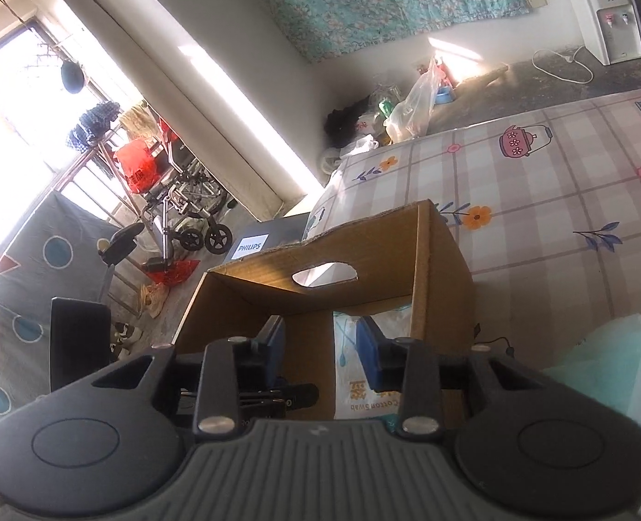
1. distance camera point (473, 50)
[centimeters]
137.7 centimeters.
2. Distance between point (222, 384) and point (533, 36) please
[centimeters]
187.9 centimeters.
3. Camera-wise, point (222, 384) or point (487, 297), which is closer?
Point (222, 384).
